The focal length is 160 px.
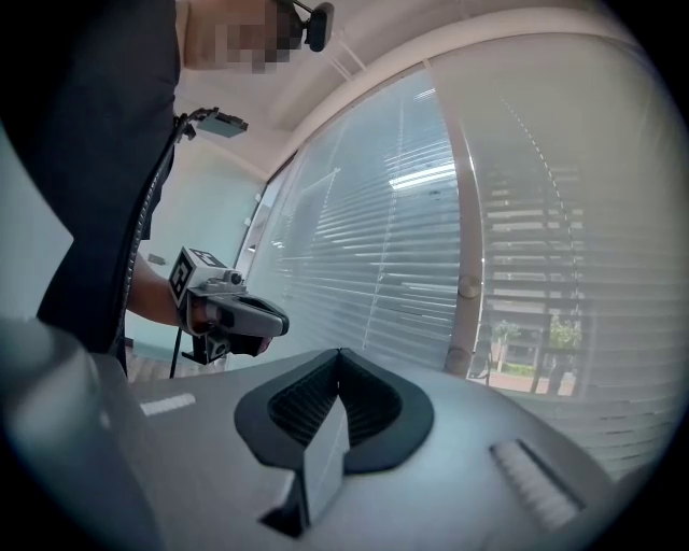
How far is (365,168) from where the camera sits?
0.479m

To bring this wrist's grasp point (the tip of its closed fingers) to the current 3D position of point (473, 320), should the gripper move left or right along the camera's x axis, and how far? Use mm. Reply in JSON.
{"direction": "right", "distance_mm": 175}

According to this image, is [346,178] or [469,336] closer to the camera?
[469,336]

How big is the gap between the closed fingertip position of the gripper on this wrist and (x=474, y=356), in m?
0.186

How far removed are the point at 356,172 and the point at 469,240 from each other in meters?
0.443

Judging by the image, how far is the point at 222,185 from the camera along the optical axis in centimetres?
151.2

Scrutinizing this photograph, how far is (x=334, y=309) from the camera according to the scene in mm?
400

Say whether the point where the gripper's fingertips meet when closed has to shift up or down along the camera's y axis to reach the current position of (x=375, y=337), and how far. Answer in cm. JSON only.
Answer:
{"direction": "down", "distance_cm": 7.6}

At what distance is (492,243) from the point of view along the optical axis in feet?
0.576

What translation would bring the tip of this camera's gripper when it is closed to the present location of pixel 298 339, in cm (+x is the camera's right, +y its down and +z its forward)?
(-12.2, 15.8, 35.6)

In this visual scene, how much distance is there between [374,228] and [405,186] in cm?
12.3

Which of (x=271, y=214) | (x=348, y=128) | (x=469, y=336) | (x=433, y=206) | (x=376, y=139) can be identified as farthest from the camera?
(x=271, y=214)

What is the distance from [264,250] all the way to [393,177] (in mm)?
820

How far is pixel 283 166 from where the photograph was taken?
1.536 metres

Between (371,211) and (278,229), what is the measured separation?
64.6cm

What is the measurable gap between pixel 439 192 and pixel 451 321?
235mm

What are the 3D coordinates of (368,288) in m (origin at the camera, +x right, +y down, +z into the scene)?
(0.058, 0.041, 0.342)

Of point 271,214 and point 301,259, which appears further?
point 271,214

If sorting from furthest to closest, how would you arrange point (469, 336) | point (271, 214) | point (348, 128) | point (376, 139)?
point (271, 214) → point (348, 128) → point (376, 139) → point (469, 336)

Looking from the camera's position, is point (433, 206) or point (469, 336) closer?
point (469, 336)

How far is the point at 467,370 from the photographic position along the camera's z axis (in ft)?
0.503

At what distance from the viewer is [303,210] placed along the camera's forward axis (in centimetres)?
71.9

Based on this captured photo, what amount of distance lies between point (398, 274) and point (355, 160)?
1.575ft

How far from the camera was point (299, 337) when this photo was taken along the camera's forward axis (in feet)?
1.519

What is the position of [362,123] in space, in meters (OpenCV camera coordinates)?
(0.098, -0.688, 0.607)

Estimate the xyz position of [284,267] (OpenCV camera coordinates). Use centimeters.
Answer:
(-24.1, -1.0, 67.2)

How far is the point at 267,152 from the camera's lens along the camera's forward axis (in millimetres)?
1879
